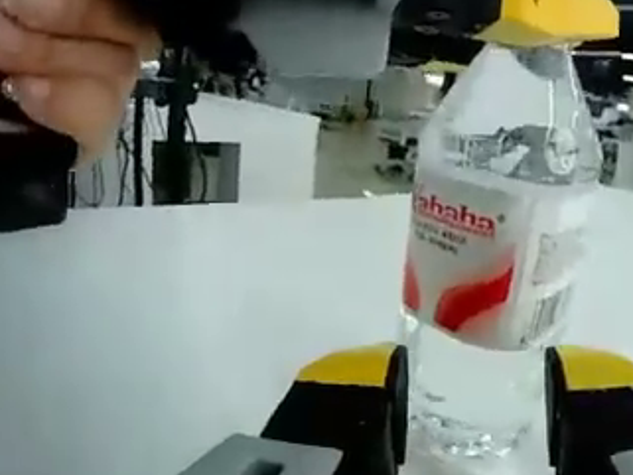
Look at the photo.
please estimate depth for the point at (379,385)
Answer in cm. 9.5 cm
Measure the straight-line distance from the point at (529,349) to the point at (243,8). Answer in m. 0.127 m
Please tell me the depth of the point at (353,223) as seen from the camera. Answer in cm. 45.8 cm
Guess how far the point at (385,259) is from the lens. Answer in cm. 36.3 cm
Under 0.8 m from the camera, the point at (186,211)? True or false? true
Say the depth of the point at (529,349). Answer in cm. 12.2 cm
